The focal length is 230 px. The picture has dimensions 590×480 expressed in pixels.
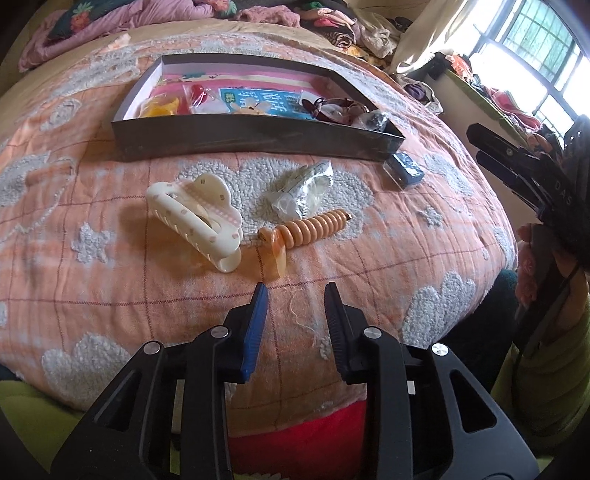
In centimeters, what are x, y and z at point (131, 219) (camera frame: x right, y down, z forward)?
(-11.5, -1.1, 13.1)

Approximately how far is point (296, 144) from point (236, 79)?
190mm

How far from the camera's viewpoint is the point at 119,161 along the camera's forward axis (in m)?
0.145

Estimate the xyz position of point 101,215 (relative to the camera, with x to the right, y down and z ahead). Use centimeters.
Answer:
(-14.1, -1.5, 12.2)

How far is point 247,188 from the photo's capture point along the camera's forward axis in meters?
0.177

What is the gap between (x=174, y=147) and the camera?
16.0cm

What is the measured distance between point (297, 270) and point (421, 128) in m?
0.428

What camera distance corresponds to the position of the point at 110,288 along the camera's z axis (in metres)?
0.106

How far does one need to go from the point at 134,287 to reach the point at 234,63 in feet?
1.147

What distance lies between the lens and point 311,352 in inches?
5.17

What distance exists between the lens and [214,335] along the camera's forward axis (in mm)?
68

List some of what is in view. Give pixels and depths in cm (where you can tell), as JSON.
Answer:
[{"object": "orange spiral clip", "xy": [306, 230], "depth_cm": 15.9}, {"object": "grey tray", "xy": [258, 138], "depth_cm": 18.2}, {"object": "clear packet", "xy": [302, 189]}, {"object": "watch", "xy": [332, 106], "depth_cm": 26.6}, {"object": "small blue box", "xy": [404, 171], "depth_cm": 23.4}]

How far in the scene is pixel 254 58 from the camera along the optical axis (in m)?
0.283

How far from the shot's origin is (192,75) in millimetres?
260

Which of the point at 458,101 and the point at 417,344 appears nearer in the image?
the point at 417,344

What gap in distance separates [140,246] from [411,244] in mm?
225

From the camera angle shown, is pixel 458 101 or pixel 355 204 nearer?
pixel 355 204

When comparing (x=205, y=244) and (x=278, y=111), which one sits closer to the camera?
(x=205, y=244)
